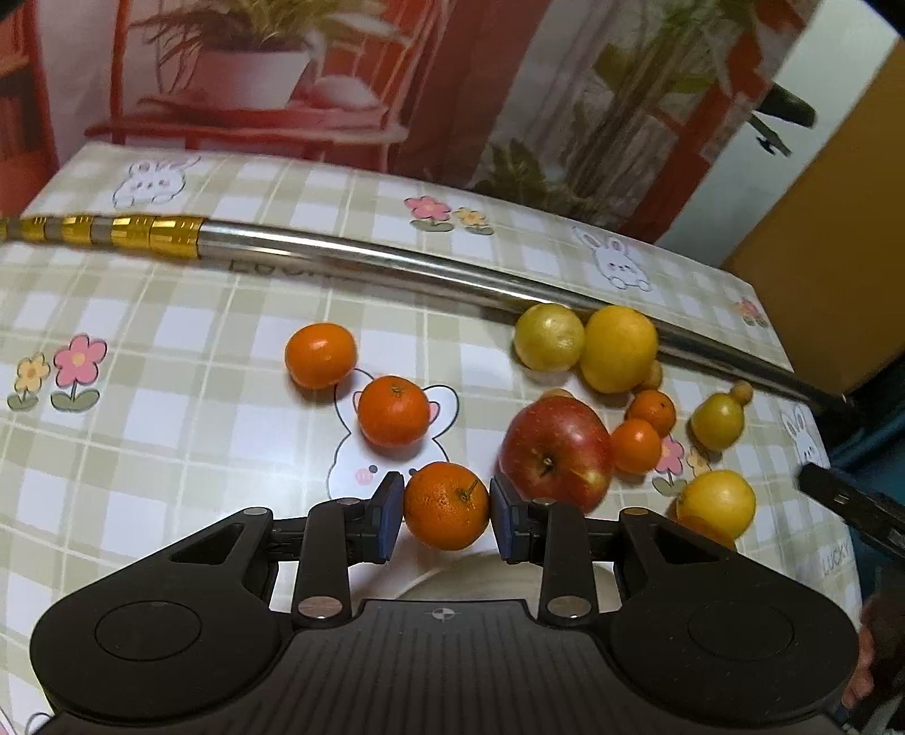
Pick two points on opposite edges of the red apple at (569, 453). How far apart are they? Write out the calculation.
Real size: about 5.6 cm
Edges: (504, 437), (612, 464)
Apparent size = sqrt((612 - 504)^2 + (464 - 437)^2) = 111 px
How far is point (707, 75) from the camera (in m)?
0.389
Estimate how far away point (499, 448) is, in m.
0.242
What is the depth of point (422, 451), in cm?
22.6
